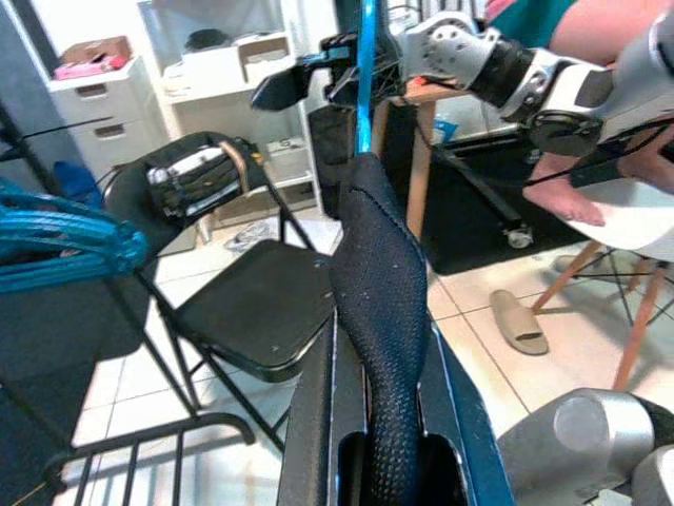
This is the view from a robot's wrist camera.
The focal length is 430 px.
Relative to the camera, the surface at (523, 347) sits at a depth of 118.7 cm.
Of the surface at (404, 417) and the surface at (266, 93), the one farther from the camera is the surface at (266, 93).
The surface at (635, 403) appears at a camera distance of 36.6 cm.
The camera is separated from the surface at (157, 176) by 86.7 cm.
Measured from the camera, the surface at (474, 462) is 6.2 cm away.
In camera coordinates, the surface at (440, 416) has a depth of 6.6 cm.
